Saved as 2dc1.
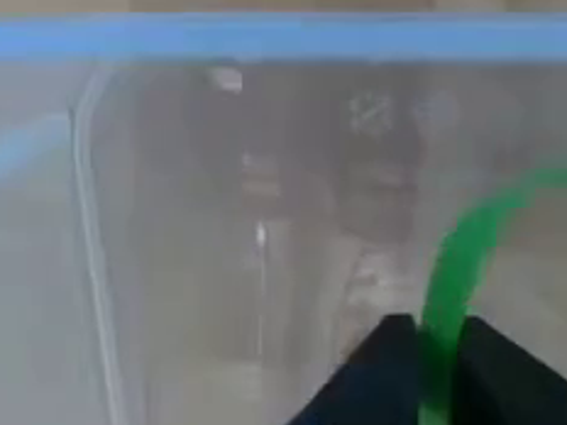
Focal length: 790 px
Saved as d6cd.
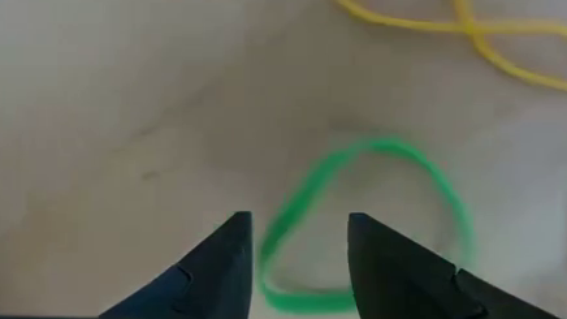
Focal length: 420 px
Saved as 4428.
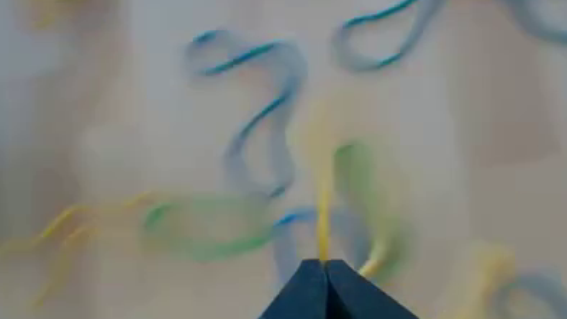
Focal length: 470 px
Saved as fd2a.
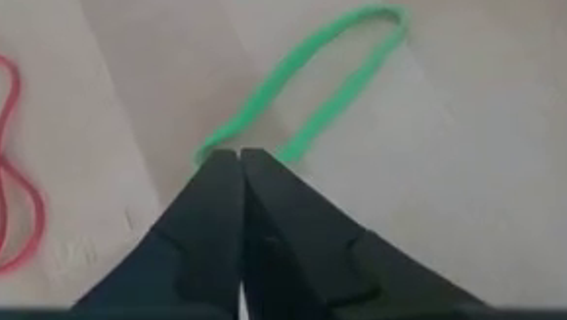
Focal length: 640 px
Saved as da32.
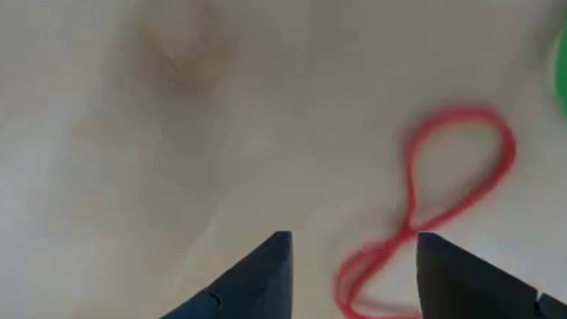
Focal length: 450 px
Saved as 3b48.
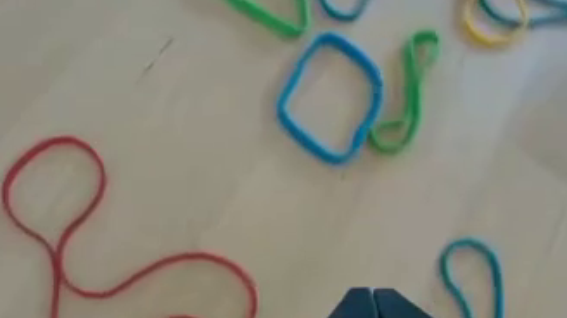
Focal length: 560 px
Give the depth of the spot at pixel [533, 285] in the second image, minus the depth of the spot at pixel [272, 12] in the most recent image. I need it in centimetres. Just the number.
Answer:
-16.2
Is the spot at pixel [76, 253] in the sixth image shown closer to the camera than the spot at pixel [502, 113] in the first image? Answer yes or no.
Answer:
no
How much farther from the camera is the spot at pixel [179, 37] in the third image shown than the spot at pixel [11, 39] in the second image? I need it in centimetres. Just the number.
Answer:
20.3
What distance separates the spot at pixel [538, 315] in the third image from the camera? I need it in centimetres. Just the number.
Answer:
22.9
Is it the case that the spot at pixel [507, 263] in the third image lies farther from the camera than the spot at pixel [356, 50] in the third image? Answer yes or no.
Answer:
no
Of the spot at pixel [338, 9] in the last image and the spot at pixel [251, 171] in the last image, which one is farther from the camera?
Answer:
spot at pixel [338, 9] in the last image
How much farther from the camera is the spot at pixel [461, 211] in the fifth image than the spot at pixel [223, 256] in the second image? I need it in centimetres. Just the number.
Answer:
5.3
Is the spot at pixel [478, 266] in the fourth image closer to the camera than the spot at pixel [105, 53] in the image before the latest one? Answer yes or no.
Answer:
no
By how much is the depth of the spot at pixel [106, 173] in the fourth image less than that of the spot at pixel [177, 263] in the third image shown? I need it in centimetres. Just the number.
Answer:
6.6
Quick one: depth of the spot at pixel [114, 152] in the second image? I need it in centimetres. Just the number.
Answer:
11.3
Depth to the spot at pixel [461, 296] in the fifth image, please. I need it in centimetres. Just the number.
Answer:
7.8
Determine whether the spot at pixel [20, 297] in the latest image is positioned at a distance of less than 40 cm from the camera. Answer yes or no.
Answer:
yes
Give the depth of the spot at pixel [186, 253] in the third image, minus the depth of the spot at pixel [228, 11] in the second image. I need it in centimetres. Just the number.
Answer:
18.1
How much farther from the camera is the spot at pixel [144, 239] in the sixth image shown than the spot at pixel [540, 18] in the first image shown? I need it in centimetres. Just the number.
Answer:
11.7
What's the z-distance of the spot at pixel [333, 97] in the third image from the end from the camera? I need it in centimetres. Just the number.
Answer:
20.7
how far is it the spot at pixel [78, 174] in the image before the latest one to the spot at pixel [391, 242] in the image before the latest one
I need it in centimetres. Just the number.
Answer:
9.5
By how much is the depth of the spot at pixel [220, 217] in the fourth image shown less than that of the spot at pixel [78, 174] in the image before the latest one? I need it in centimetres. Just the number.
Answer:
5.0
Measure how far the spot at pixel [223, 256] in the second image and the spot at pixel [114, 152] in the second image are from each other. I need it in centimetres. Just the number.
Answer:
5.4
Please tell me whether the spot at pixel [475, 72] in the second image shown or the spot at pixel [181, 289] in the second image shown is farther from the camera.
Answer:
spot at pixel [475, 72] in the second image shown
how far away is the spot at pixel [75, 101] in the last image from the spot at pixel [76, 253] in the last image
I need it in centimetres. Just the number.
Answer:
6.8
